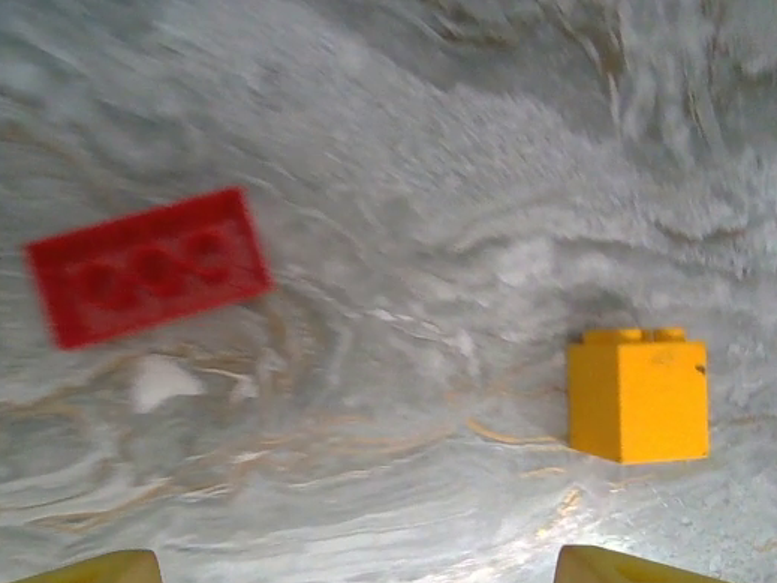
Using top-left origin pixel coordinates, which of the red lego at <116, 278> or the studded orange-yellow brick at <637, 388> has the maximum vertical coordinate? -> the studded orange-yellow brick
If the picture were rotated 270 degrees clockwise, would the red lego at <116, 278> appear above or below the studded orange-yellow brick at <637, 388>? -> below
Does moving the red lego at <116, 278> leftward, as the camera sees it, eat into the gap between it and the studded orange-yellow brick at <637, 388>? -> no
